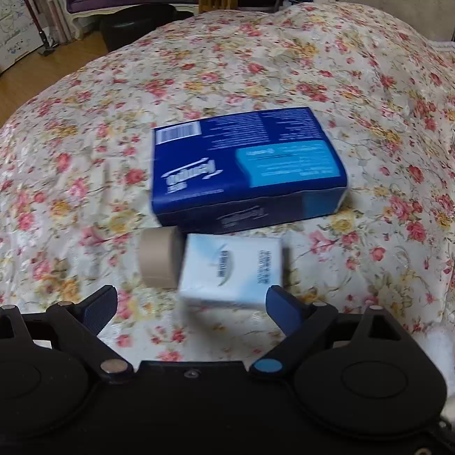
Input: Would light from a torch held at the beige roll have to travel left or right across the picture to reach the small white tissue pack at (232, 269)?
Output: right
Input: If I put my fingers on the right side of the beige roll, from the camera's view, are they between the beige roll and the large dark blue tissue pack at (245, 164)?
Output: yes
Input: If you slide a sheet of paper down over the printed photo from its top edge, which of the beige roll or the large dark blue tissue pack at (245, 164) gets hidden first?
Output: the large dark blue tissue pack
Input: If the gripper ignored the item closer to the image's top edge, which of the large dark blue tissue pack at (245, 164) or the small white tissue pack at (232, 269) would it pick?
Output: the small white tissue pack
